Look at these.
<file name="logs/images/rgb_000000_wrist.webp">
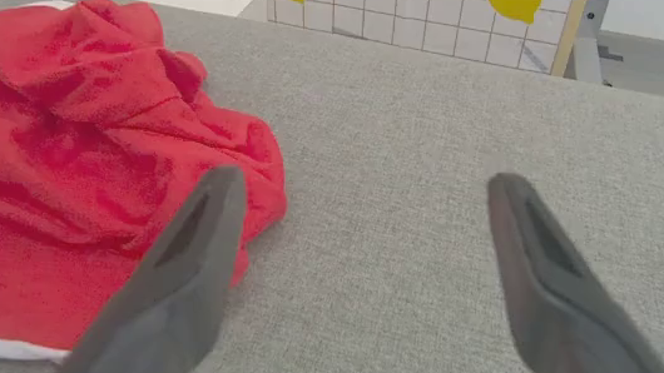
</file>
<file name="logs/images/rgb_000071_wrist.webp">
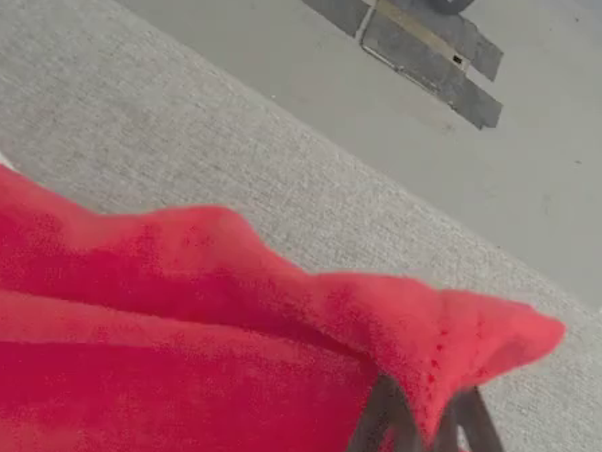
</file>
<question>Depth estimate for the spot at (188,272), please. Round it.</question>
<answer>7 in</answer>
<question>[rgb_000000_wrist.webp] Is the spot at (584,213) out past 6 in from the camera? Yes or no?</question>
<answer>Yes</answer>
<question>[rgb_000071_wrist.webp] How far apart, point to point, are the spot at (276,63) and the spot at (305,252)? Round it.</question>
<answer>20 in</answer>
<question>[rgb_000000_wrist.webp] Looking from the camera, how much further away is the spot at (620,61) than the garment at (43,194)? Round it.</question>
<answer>31 in</answer>
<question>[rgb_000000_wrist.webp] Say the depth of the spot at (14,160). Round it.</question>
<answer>9 in</answer>
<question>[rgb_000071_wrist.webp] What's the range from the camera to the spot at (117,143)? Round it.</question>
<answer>9 in</answer>
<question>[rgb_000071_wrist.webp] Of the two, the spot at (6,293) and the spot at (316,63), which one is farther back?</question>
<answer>The spot at (316,63)</answer>
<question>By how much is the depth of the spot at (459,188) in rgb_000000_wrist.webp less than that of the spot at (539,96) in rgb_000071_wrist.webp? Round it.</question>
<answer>21 in</answer>
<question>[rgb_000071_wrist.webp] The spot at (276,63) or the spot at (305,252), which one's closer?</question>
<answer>The spot at (305,252)</answer>
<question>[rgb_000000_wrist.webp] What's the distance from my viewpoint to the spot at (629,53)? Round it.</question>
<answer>40 in</answer>
